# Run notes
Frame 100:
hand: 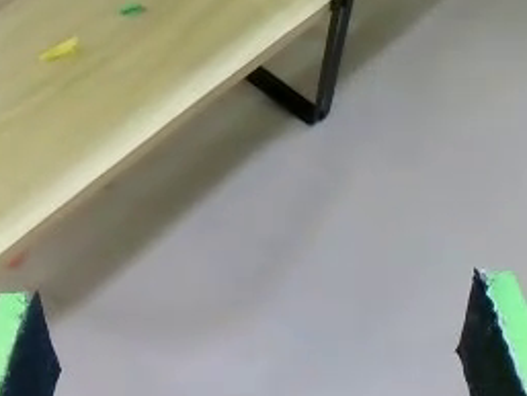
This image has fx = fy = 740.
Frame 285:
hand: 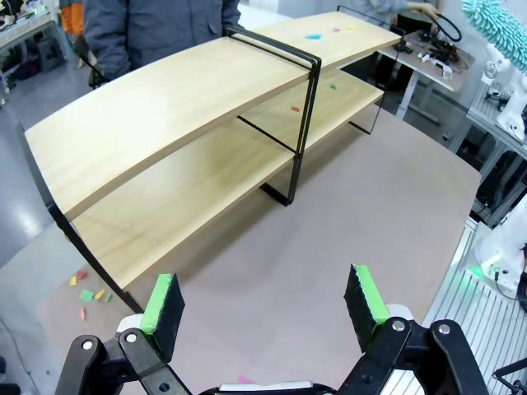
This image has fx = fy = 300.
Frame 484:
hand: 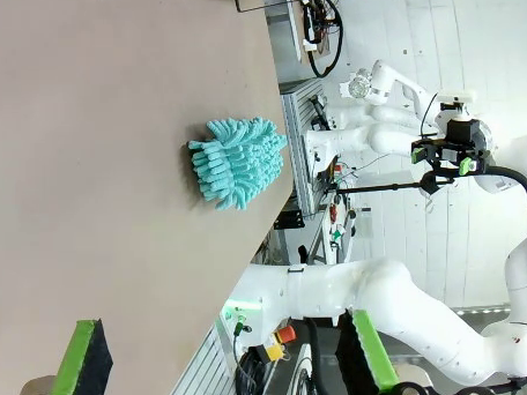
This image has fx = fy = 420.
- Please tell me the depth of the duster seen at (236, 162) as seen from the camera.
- 492 millimeters.
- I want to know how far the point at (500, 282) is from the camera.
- 3641 millimeters.
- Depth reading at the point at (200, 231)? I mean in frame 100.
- 625 millimeters.
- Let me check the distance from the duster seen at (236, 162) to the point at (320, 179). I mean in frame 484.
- 1740 millimeters.
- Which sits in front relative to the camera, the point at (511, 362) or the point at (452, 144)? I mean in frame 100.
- The point at (511, 362).
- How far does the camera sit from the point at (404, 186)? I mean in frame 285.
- 766 millimeters.
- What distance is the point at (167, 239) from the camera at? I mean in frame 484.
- 420 millimeters.
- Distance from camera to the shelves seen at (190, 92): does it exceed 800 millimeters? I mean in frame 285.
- No.
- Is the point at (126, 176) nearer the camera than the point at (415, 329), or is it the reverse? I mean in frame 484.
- The point at (126, 176).
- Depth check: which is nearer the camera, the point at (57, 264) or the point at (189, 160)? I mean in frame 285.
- The point at (189, 160).
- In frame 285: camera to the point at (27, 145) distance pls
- 292 millimeters.
